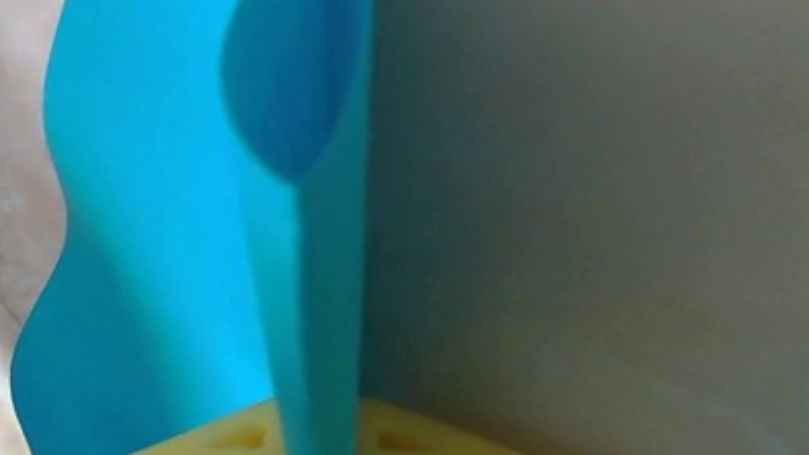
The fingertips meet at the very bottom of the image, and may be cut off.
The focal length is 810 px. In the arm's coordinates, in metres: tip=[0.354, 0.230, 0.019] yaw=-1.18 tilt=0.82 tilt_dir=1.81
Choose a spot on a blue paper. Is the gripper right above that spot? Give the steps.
Blue paper: at (225, 336)
Spot straight below the gripper: (368, 407)
Gap right in the image ≈ -0.024 m
Gap up in the image ≈ -0.001 m
Image right, in the arm's axes = (cos(yaw), sin(yaw)) = (cos(-1.18), sin(-1.18)) = (0.381, -0.925)
Image up, in the arm's axes = (-sin(yaw), cos(yaw)) = (0.925, 0.381)
Move = gap right × image right + gap up × image up = -0.024 × (0.381, -0.925) + (-0.001) × (0.925, 0.381) = (-0.010, 0.022) m
Goal = tip + move = (0.354, 0.230) + (-0.010, 0.022) = (0.344, 0.252) m
Distance to move = √((-0.010)² + 0.022²) = 0.024 m
Lined up (within 0.02 m)? 0.024 ≥ 0.02, so no
